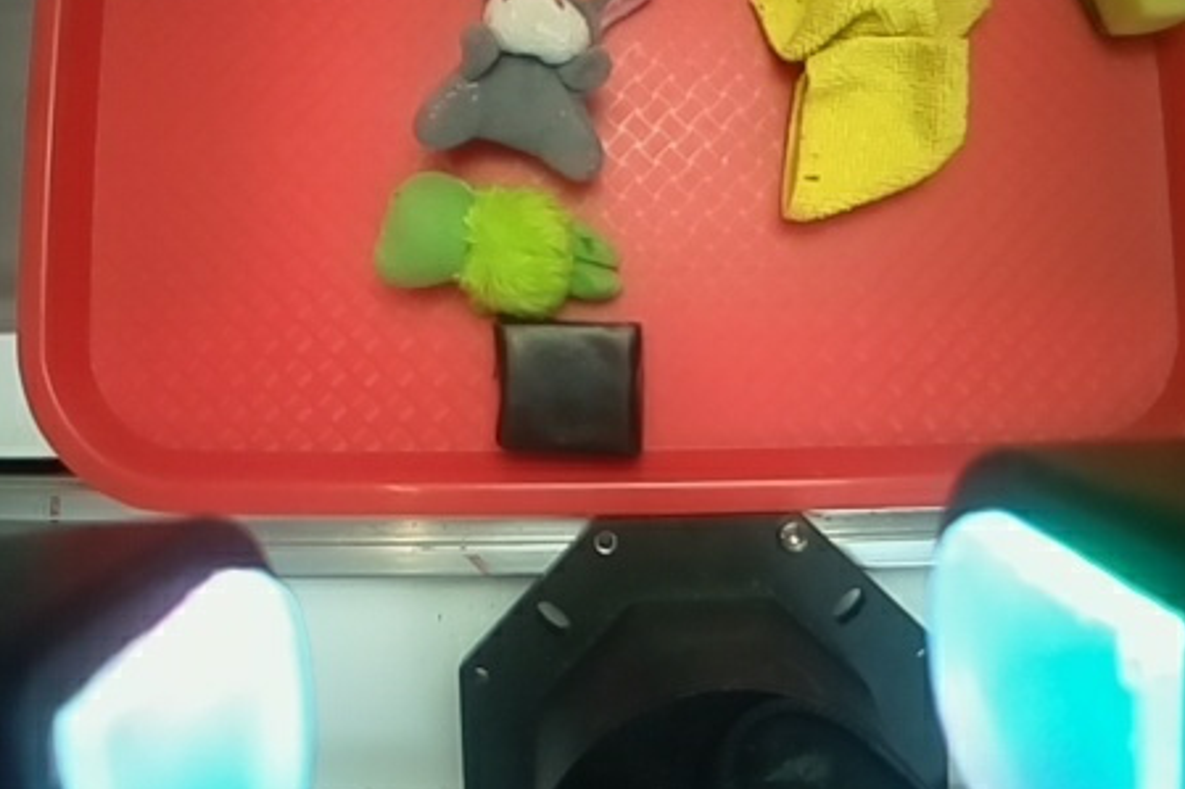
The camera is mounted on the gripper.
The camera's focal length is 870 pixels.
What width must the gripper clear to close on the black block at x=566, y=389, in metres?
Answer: My estimate is 0.042 m.
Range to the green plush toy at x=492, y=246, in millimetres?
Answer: Its depth is about 259 mm.
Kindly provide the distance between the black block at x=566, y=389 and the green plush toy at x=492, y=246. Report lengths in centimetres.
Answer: Roughly 4.8 cm in a straight line.
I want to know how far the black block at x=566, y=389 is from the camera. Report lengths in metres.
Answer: Roughly 0.260 m from the viewpoint.
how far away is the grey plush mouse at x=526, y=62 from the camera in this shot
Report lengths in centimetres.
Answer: The camera is 25.0 cm from the grey plush mouse at x=526, y=62.
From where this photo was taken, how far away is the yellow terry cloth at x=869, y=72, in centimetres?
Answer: About 25.4 cm from the camera.
